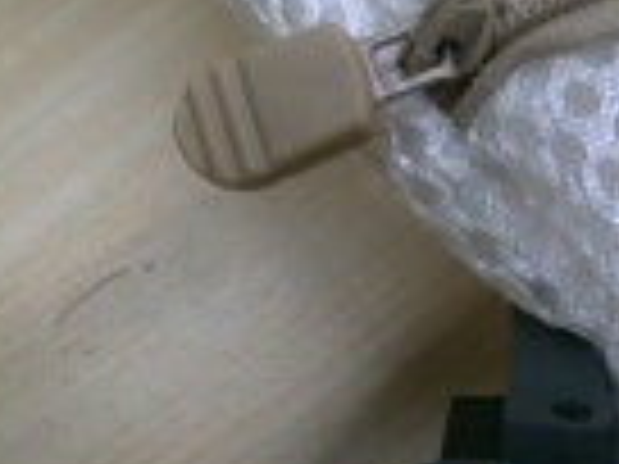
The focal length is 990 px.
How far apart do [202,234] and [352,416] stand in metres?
0.03

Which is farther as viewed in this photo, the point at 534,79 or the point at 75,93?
the point at 75,93

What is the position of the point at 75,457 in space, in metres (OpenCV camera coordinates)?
(-0.024, 0.024, 0.113)

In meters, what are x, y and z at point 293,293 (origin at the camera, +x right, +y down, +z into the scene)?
(-0.001, 0.007, 0.118)

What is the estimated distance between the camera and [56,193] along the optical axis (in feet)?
0.41

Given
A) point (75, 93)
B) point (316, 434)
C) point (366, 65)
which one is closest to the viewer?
point (366, 65)

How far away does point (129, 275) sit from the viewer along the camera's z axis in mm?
121

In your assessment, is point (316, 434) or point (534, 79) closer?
point (534, 79)

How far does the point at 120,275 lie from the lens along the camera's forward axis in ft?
0.40

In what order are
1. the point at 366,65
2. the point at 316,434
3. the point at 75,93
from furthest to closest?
the point at 75,93 → the point at 316,434 → the point at 366,65

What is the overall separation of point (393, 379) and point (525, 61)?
0.04 meters

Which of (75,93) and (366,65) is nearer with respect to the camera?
(366,65)

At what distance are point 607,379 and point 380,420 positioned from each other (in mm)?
34

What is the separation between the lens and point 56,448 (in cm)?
11.4

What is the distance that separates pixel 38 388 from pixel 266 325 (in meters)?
0.03

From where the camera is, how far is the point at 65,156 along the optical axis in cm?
12.8

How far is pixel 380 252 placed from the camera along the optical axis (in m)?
0.12

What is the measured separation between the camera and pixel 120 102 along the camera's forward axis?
0.13 meters

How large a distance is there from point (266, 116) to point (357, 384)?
0.04m

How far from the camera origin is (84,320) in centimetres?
11.9

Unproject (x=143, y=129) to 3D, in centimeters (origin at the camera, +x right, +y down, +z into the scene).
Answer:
(-1.9, -1.2, 12.9)

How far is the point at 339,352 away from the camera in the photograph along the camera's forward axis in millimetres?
115
